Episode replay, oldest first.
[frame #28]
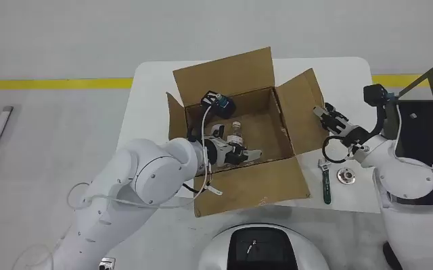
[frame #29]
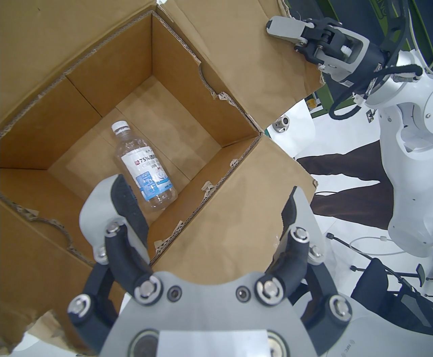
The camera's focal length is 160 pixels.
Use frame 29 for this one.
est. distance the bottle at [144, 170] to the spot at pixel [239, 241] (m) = 0.19
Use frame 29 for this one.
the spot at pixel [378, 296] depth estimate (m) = 0.95
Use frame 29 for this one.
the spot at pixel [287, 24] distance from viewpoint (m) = 0.18
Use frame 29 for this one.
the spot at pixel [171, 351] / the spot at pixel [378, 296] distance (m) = 1.64
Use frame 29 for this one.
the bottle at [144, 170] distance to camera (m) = 0.28
